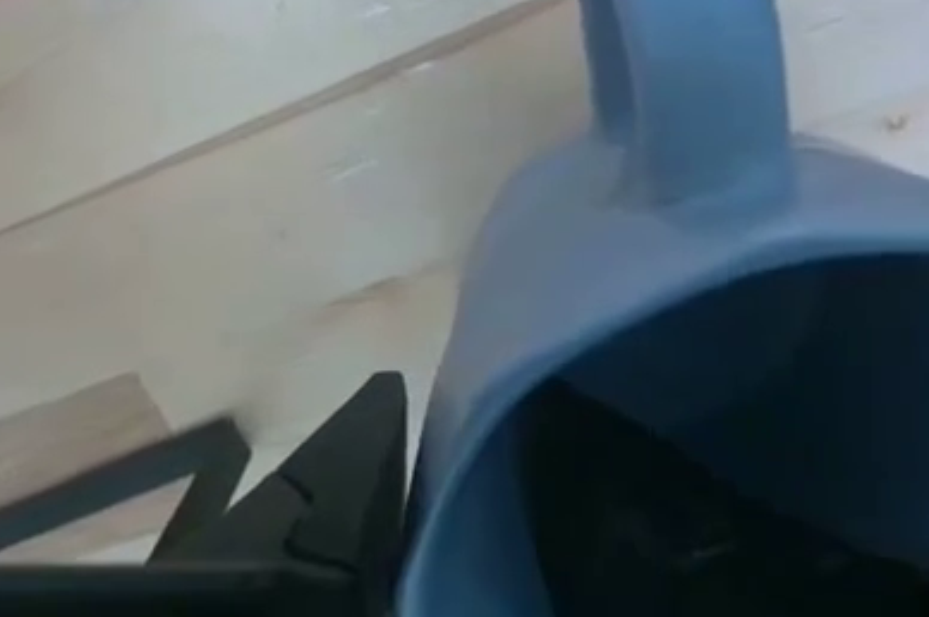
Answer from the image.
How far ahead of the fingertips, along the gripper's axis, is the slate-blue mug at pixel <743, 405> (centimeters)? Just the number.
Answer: 3.2
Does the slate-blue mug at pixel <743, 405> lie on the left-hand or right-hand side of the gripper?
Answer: right
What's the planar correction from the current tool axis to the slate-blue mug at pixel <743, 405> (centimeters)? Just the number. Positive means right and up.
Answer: [5.7, -2.1]
